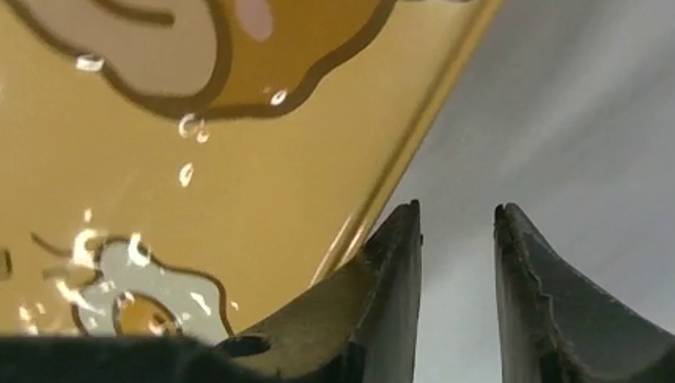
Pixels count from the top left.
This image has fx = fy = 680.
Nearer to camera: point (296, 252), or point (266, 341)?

point (266, 341)

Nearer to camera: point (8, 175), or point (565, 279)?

point (565, 279)

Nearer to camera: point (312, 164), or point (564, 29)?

point (312, 164)

